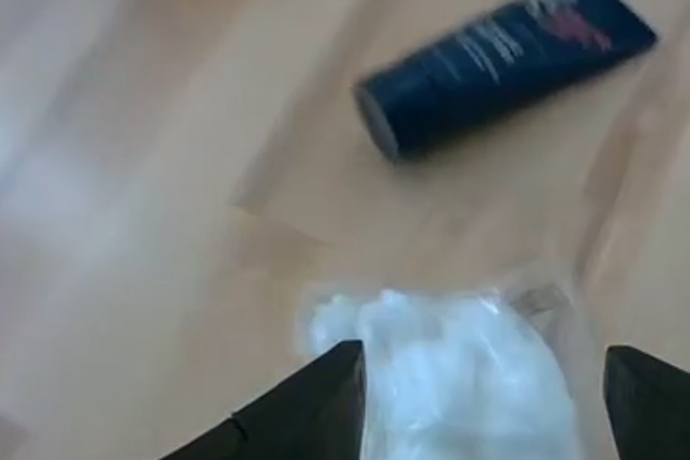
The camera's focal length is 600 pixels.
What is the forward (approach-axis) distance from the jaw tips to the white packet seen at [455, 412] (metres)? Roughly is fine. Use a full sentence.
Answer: The forward offset of the white packet seen at [455, 412] from the gripper's fingertips along the gripper's axis is 0.04 metres.
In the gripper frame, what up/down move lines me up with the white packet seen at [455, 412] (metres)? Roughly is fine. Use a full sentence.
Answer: In the tool frame, the vertical correction needed to align with the white packet seen at [455, 412] is 0.04 metres down.
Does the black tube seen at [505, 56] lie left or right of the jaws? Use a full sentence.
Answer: Compared with the jaws, the black tube seen at [505, 56] is off to the right.
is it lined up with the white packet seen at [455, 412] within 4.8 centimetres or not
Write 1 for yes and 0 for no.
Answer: 1
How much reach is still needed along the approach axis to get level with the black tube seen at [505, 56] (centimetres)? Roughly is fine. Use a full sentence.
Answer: The axial distance from the jaws to the black tube seen at [505, 56] is 10 centimetres.
